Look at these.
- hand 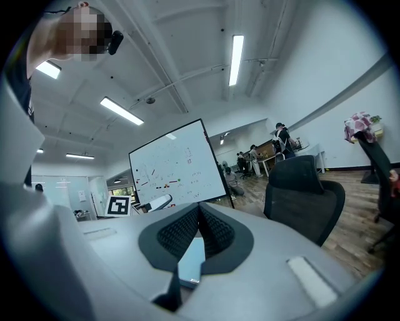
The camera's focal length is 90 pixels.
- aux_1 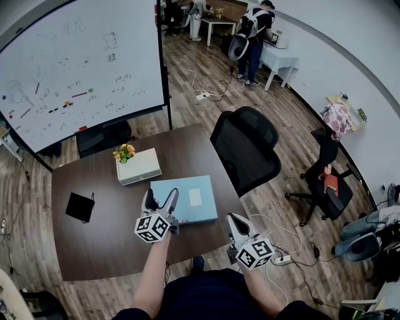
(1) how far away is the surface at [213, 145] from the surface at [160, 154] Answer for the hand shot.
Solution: ~3.98m.
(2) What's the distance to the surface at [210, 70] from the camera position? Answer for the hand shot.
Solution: ~1.62m.
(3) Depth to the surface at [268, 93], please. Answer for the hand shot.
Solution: ~2.44m.
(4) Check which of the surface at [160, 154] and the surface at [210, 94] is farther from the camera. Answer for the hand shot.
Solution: The surface at [210, 94].
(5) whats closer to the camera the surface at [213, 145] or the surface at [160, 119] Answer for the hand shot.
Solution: The surface at [160, 119].
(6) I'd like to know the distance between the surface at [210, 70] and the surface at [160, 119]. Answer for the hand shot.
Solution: ~2.66m.
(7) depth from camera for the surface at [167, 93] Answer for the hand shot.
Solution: ~2.49m.
